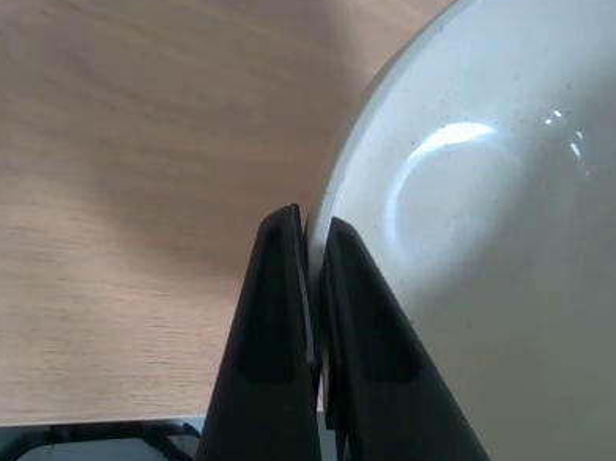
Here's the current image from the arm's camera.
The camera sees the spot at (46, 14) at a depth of 0.141 m.
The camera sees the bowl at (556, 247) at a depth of 0.172 m.
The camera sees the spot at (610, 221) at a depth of 0.169 m.
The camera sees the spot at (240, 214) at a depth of 0.171 m.
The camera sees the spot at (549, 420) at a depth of 0.155 m.
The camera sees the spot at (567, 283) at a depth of 0.171 m.
